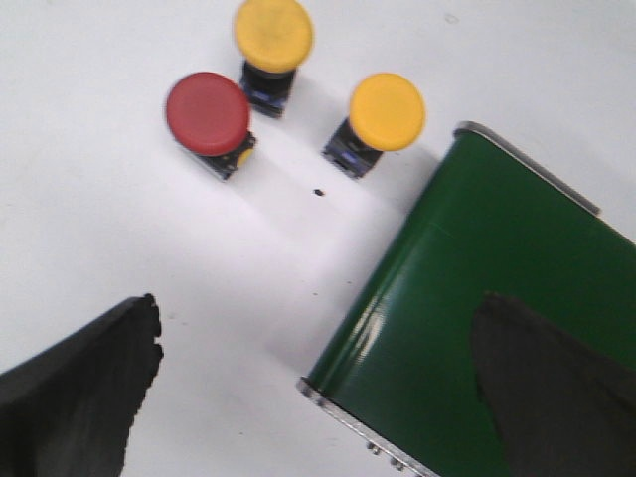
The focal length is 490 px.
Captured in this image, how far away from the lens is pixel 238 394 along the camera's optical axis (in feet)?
0.933

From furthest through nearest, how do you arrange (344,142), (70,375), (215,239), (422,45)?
(422,45), (215,239), (344,142), (70,375)

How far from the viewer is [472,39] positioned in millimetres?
329

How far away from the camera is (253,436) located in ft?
0.929

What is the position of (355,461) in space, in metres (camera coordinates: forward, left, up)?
(0.291, -0.022, -0.145)

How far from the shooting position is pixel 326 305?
0.297 metres

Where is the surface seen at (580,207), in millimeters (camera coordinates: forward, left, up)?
(251, -134, 5)

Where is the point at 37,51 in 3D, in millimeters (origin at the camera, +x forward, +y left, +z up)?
(285, 163, 96)

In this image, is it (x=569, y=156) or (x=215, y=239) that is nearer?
(x=215, y=239)

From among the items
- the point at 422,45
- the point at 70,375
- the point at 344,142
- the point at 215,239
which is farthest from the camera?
the point at 422,45

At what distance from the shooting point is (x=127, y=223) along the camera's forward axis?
285mm

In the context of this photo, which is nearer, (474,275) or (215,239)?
(474,275)

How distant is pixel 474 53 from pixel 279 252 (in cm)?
18.6

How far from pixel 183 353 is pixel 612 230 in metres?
0.242

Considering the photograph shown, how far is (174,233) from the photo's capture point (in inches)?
11.34

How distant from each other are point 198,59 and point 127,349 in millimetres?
240

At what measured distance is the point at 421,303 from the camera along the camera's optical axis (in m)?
0.234

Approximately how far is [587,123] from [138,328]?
0.334 m

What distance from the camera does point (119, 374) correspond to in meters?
0.093

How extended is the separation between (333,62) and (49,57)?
0.168 m

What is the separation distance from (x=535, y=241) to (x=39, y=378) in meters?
0.231

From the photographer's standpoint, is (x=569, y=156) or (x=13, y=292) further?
(x=569, y=156)

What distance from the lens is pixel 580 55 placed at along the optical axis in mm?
341
